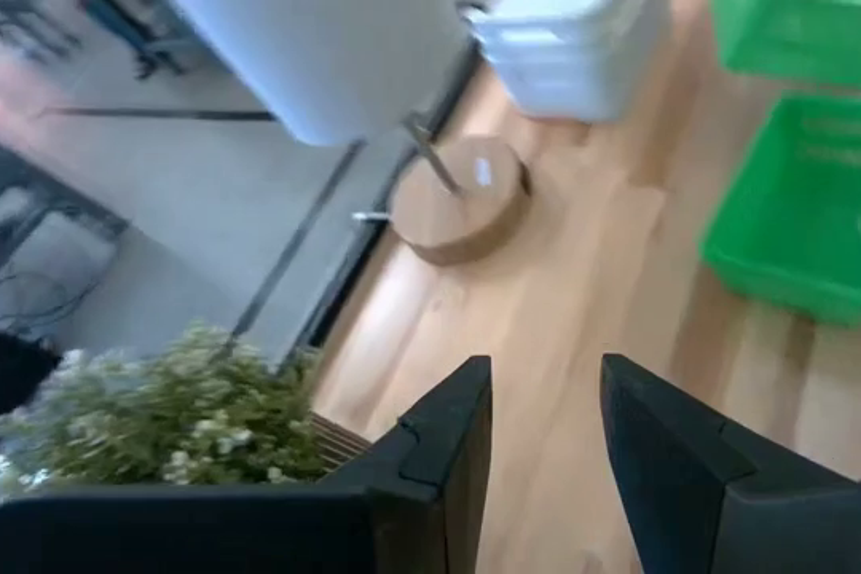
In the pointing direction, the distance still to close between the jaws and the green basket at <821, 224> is 284 millimeters.
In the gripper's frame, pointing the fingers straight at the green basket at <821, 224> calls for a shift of 228 millimeters to the right and 29 millimeters down.
